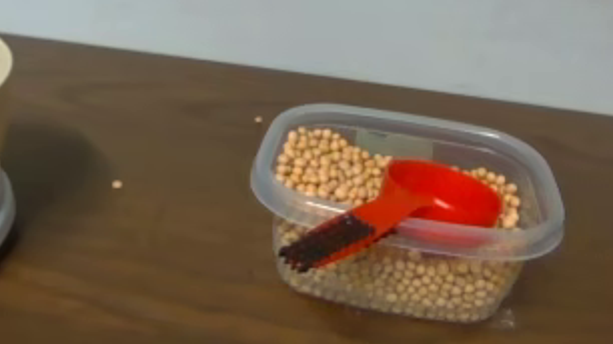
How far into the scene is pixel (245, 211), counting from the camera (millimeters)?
Roughly 423 millimeters.

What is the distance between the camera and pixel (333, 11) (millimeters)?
Roughly 590 millimeters.

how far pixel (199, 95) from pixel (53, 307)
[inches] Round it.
Roughly 11 inches.

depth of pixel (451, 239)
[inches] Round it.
Roughly 12 inches.

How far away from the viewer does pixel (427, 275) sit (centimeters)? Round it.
Roughly 32 centimeters.

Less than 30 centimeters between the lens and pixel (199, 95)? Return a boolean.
False

